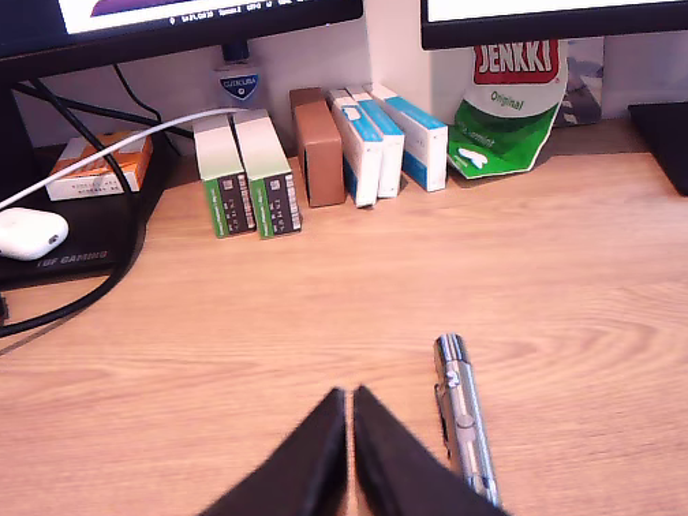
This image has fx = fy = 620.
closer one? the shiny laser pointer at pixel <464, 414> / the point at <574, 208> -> the shiny laser pointer at pixel <464, 414>
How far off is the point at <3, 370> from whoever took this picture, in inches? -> about 14.2in
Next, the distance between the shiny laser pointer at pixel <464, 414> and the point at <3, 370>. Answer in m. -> about 0.268m
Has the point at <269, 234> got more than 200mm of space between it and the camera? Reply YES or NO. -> YES
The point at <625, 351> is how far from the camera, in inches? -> about 12.7in
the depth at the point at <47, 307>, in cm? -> about 41.3cm
